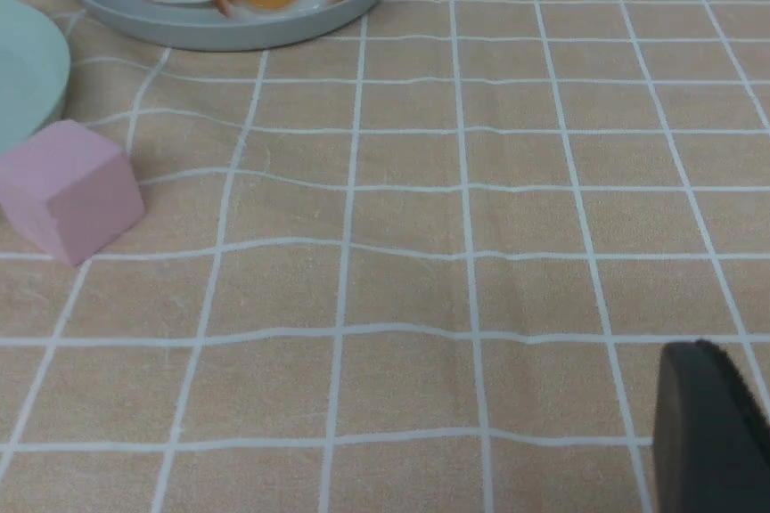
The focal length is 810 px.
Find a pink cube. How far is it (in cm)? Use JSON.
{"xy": [66, 192], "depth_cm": 30.2}
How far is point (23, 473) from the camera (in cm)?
25.5
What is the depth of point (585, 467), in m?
0.27
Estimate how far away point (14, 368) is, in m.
0.28
